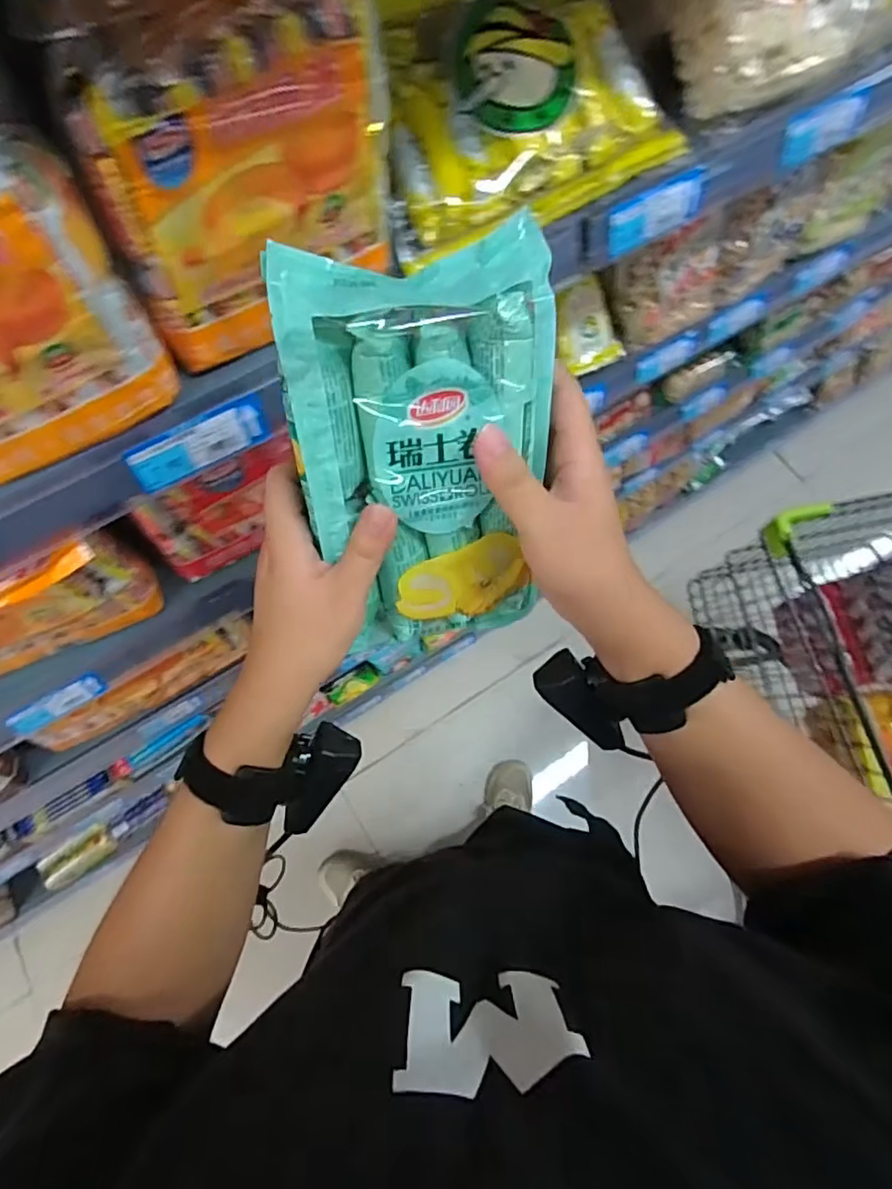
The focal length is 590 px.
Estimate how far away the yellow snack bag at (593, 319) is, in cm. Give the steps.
Edges: (567, 282), (598, 370)
Actual size ≈ 11.4 cm
Size in the image = √((598 - 567)² + (370 - 282)²) = 93 px
Distance from the camera = focal length · actual size / size in the image = 590 · 11.4 / 93 = 72.3 cm
